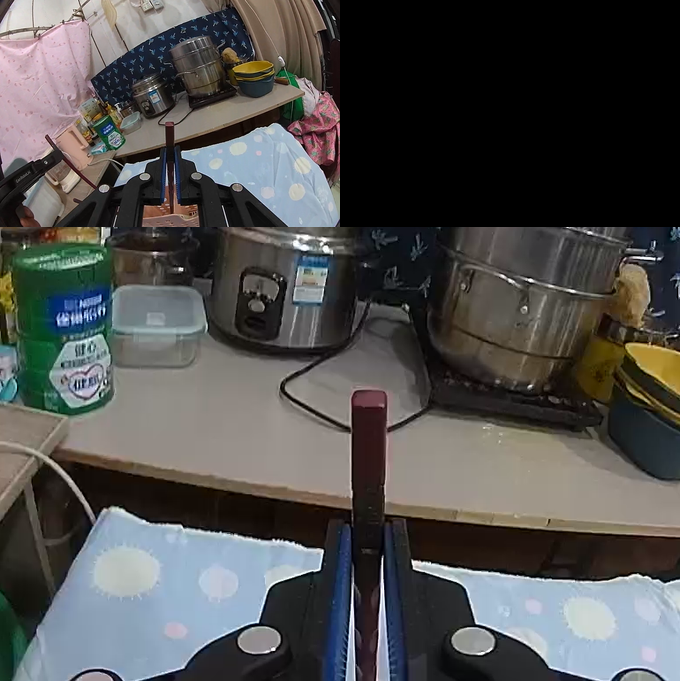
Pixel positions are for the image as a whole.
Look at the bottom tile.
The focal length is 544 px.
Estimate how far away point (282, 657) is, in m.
0.08
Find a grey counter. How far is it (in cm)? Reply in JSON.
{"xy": [277, 429], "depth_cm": 65.6}
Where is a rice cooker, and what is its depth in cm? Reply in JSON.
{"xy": [289, 266], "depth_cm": 75.9}
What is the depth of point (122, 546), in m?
0.45
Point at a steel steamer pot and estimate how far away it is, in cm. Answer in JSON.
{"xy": [527, 271], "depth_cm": 68.9}
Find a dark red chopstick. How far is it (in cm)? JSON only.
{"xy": [366, 465], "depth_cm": 11.2}
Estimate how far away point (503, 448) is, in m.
0.72
